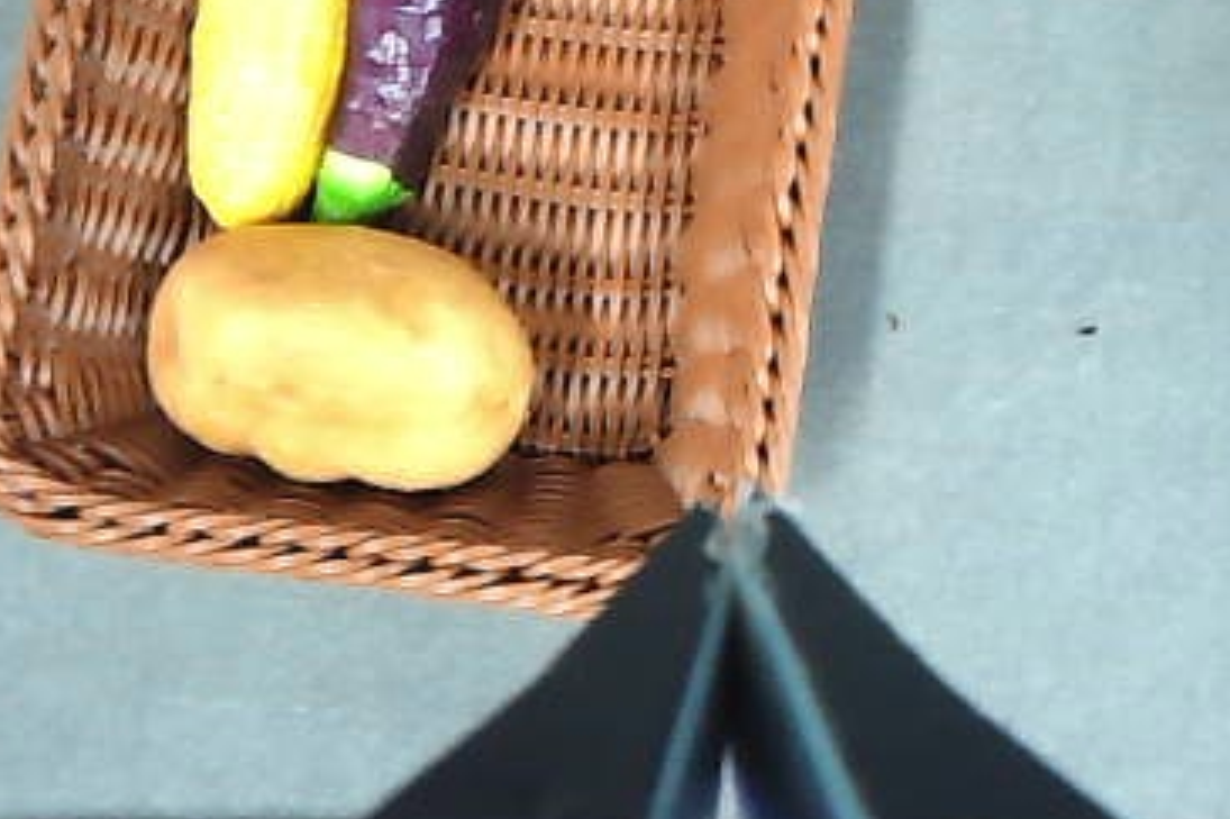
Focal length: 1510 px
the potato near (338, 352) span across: 2.4 inches
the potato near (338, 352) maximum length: 3.6 inches
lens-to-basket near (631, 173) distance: 16.4 inches
